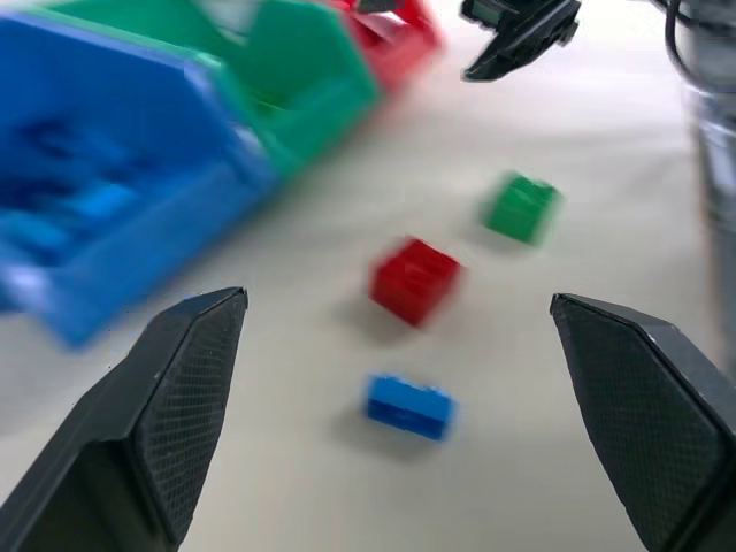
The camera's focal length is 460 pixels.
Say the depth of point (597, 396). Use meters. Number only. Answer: 0.083
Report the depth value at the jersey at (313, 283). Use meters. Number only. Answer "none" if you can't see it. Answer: none
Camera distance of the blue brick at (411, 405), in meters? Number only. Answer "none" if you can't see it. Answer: 0.161
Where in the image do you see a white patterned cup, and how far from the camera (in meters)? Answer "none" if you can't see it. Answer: none
